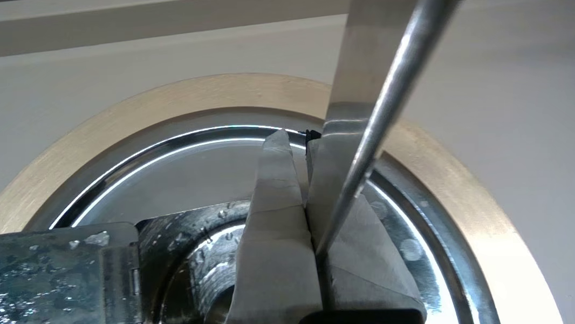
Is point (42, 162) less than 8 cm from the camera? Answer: no
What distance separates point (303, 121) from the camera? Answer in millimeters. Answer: 203 mm
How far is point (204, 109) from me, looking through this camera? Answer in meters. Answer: 0.200 m
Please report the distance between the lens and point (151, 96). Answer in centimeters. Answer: 20.1 cm
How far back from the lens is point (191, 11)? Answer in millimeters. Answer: 210 mm
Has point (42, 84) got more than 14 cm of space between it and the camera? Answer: yes
